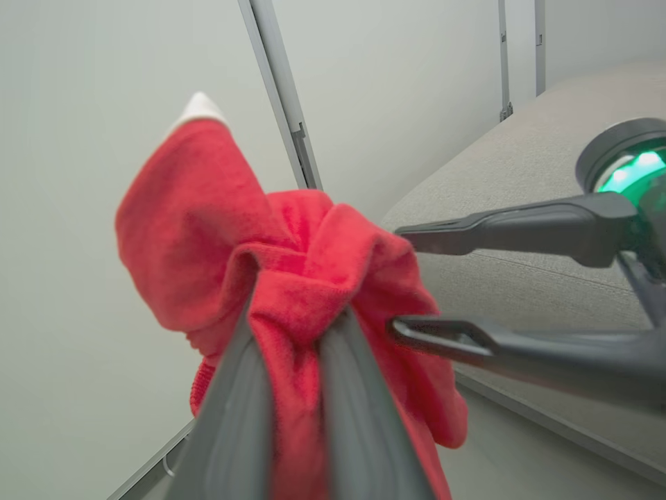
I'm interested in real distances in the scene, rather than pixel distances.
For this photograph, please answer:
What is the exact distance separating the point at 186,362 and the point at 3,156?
44.5cm

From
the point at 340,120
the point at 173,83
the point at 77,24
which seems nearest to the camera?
the point at 77,24

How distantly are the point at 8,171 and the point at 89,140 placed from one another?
10.9cm

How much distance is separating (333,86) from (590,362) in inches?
32.03

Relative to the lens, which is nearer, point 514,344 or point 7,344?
point 514,344

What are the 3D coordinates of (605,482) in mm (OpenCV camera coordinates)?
(385, 329, 492)

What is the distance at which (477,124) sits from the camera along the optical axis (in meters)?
1.337

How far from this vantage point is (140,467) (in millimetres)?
610

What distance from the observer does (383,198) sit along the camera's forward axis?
101.4cm

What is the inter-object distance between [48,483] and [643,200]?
78.4 centimetres

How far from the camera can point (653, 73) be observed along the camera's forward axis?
2.589 ft

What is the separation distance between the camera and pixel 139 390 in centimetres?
58.5

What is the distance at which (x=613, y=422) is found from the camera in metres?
0.404

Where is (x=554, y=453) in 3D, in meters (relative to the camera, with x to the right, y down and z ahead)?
(0.342, 0.315, 0.543)

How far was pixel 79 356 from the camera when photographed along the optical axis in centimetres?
50.2

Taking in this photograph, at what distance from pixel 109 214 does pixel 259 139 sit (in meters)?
0.313

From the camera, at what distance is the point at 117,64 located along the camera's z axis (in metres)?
0.467

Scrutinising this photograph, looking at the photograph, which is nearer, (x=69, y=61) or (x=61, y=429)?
(x=69, y=61)

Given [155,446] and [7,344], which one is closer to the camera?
[7,344]

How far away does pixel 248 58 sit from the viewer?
0.620 metres

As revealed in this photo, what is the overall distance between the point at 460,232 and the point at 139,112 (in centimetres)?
55.1

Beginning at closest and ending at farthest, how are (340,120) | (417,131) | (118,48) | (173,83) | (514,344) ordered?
(514,344), (118,48), (173,83), (340,120), (417,131)

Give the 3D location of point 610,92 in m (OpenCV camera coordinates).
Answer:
(0.611, -0.347, 0.755)
